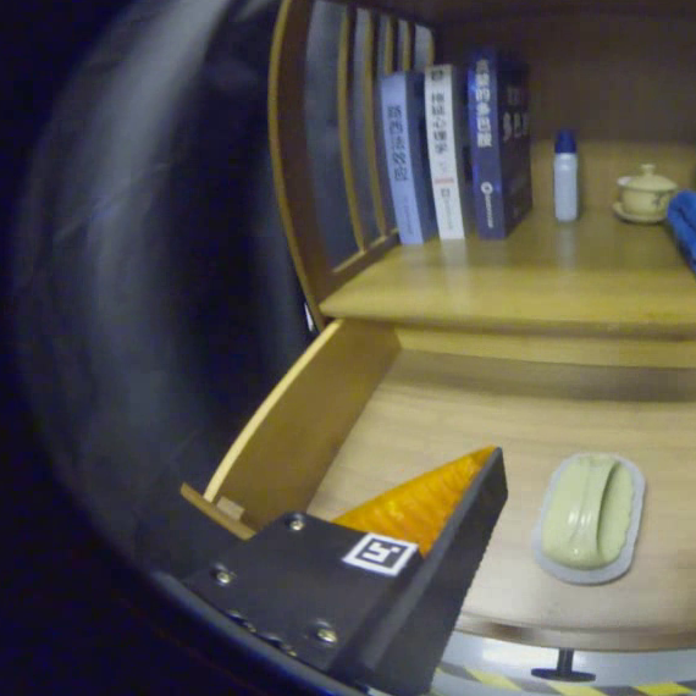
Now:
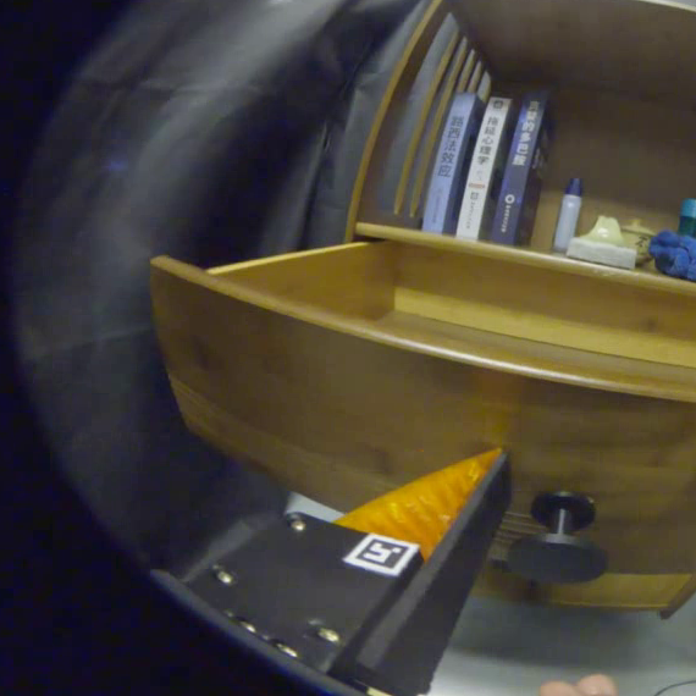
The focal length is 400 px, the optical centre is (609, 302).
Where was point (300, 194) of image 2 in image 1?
[273, 217]
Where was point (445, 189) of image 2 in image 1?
[409, 196]
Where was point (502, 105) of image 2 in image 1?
[443, 75]
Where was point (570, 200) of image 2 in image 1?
[564, 161]
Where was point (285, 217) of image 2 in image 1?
[268, 246]
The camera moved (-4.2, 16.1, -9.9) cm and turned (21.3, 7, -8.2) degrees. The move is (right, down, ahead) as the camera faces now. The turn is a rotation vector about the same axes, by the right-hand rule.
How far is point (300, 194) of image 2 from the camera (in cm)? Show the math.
In image 1: (273, 217)
Lens distortion: too large to triangulate
Estimated depth ~ 57.5 cm
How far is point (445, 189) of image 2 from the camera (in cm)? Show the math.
In image 1: (409, 196)
Lens distortion: too large to triangulate
Estimated depth ~ 51.8 cm
